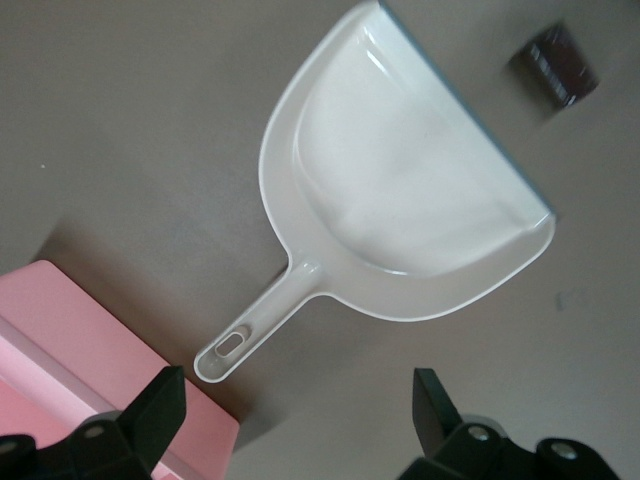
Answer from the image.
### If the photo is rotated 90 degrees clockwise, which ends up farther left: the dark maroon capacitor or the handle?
The handle

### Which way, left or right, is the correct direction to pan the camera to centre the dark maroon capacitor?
Right

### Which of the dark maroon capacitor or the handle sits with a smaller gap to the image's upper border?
The dark maroon capacitor

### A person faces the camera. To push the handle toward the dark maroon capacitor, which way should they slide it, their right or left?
Left

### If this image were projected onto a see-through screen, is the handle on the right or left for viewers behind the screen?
Right

